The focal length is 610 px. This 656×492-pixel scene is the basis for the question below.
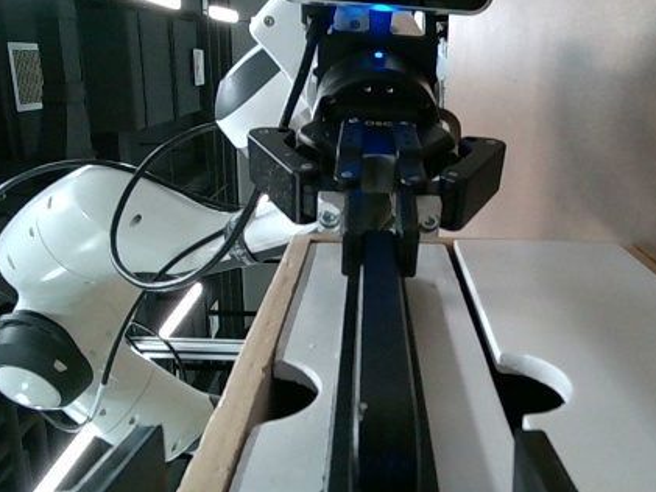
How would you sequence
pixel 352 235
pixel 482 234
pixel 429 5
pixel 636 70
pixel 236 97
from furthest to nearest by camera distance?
pixel 482 234
pixel 236 97
pixel 636 70
pixel 429 5
pixel 352 235

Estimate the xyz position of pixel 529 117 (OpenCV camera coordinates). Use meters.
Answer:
(0.208, -0.133, 0.603)

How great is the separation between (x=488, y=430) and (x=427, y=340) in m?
0.060

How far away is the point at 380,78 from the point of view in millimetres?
317

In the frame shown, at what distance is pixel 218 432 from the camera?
0.600 ft

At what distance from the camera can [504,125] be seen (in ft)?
2.368

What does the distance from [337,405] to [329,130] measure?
0.558ft

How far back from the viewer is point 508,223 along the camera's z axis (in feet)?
2.284

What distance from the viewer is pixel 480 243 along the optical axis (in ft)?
1.128

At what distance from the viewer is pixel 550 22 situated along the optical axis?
1.738 feet

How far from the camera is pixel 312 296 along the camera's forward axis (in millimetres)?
277

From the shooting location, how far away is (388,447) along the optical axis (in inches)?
4.99

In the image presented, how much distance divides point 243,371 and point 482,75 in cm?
76.9

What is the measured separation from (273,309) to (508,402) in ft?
0.346

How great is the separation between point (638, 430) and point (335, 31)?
0.253 meters

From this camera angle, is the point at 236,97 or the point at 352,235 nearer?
the point at 352,235

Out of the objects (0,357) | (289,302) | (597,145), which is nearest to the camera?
(289,302)

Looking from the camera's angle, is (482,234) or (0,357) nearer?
(0,357)

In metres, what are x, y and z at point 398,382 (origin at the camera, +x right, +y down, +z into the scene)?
(0.017, 0.032, 0.142)

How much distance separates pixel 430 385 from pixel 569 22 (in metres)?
0.398

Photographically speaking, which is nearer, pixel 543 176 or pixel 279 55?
pixel 279 55

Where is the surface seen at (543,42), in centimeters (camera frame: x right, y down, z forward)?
(20.5, -19.5, 55.3)

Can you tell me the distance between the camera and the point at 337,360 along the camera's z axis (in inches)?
8.68
